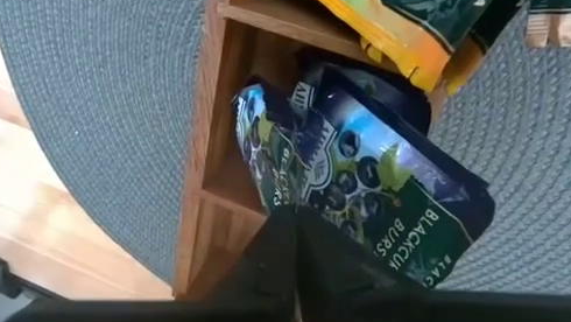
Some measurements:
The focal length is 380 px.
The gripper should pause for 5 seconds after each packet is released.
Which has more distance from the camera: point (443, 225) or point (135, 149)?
point (135, 149)
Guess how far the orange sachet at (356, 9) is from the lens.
approximately 99 mm
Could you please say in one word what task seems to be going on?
Sorting
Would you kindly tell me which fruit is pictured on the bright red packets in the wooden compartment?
Those packets are dark blue, showing blackcurrants.
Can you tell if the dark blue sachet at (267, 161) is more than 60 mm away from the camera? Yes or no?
yes
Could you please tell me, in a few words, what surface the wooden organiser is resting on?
A grey woven mat
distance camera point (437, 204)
approximately 93 mm
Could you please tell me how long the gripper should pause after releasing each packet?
The gripper should pause for 5 seconds after releasing each packet.
